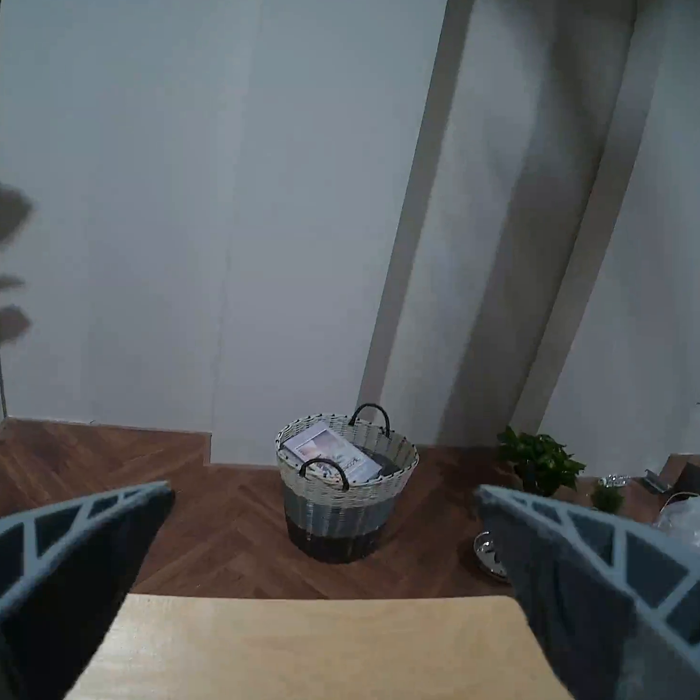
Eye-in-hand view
Q1. Can you estimate how wide the woven handled basket actually is?
A) 1.58 m
B) 0.75 m
C) 0.36 m
A1. C

Q2. What's the z-distance of the woven handled basket from the camera?
A) 0.61 m
B) 4.89 m
C) 2.45 m
D) 1.23 m
A2. D

